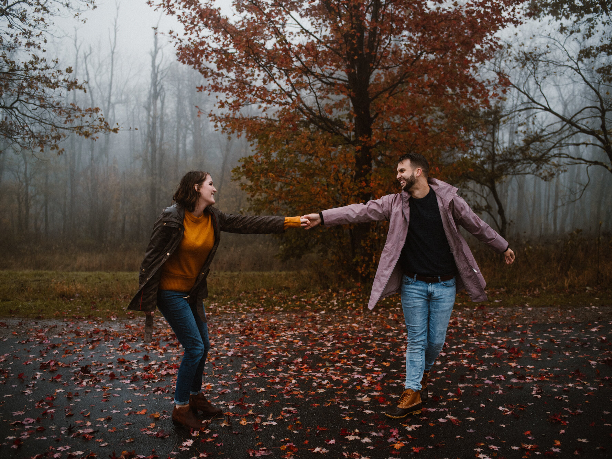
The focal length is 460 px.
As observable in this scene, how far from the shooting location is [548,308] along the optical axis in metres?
9.73

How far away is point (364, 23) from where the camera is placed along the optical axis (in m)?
11.2

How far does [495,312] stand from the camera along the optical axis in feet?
30.9

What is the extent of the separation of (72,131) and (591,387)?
519 inches

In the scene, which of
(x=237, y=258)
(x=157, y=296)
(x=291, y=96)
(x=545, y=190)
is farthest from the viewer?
(x=545, y=190)

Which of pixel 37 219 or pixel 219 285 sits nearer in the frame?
pixel 219 285

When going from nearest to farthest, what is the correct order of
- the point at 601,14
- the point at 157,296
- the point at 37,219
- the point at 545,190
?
the point at 157,296 → the point at 601,14 → the point at 37,219 → the point at 545,190

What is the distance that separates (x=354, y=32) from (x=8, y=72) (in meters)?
8.99

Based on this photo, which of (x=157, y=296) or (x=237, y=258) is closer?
(x=157, y=296)

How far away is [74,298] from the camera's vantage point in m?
11.4

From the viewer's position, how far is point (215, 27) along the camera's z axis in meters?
11.5

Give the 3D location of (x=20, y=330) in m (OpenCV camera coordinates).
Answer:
(-5.15, 1.83, 8.24)

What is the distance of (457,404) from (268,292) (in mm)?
8355

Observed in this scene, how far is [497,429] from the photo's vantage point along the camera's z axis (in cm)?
397

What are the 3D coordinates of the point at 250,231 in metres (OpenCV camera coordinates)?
(-0.56, 0.02, 4.61)

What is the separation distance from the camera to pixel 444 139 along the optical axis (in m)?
11.3

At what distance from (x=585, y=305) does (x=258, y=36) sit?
32.4ft

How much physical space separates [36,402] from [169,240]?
8.01ft

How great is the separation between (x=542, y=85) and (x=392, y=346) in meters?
35.3

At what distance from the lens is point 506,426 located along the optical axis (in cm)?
401

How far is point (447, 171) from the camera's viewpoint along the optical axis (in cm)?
1180

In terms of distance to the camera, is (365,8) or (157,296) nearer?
(157,296)

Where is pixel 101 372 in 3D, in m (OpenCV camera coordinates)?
(-2.60, 1.83, 5.81)
